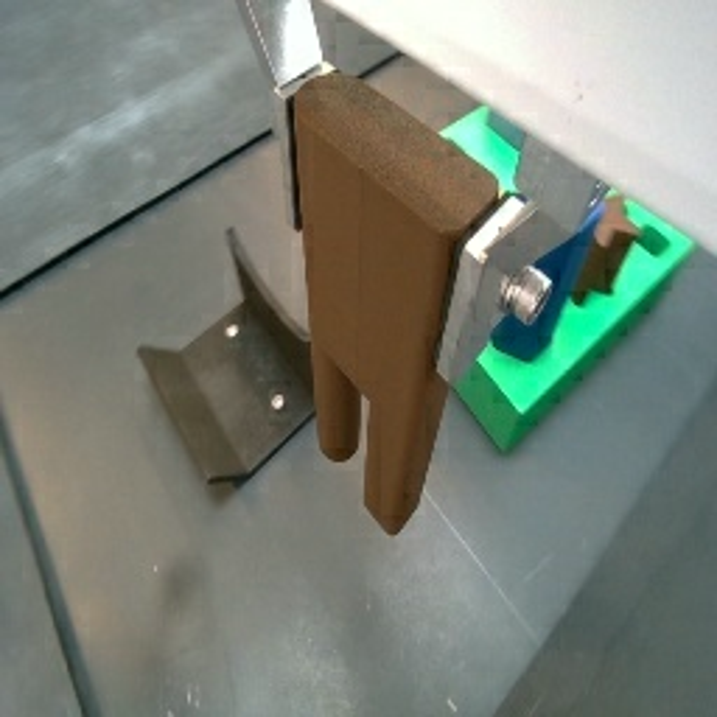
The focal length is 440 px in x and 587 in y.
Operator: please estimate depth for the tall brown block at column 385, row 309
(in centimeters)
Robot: ~13.9 centimeters
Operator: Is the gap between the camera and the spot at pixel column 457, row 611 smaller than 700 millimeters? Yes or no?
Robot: yes
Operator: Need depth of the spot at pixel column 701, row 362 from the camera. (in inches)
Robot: ~15.4 inches
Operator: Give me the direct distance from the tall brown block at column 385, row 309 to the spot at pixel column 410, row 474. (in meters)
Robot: ~0.067 meters
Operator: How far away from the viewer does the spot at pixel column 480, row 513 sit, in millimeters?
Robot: ~337 millimeters
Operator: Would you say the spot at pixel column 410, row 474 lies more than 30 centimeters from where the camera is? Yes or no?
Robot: no
